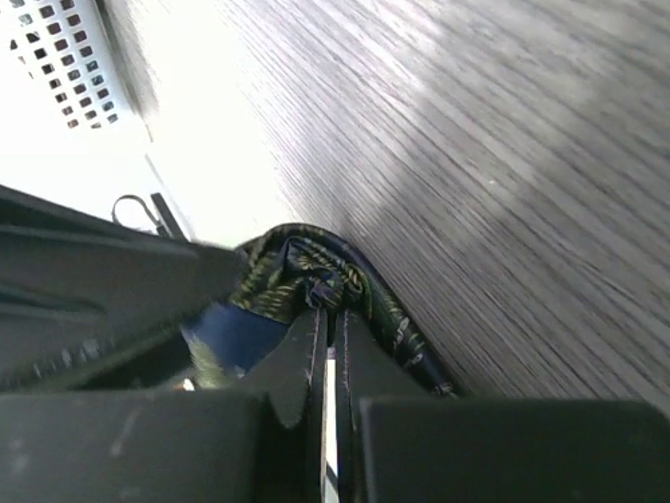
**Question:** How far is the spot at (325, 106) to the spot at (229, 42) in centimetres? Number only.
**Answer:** 5.9

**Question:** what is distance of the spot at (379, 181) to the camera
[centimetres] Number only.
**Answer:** 11.4

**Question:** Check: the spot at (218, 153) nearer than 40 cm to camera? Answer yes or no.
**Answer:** Yes

